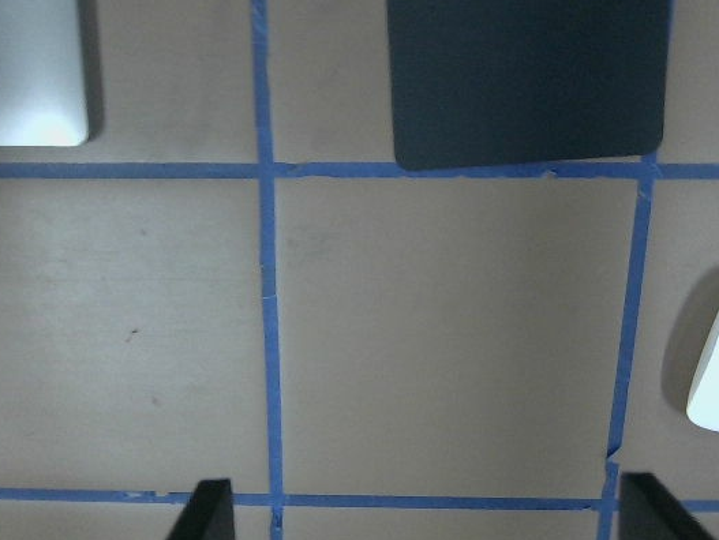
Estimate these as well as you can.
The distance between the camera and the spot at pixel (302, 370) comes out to 43.8 centimeters.
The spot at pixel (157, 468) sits 46.6 centimeters from the camera.
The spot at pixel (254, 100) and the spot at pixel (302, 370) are 18.2 centimeters apart.
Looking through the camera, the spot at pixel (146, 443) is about 46.1 centimeters away.
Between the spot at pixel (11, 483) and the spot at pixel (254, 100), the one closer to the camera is the spot at pixel (254, 100).
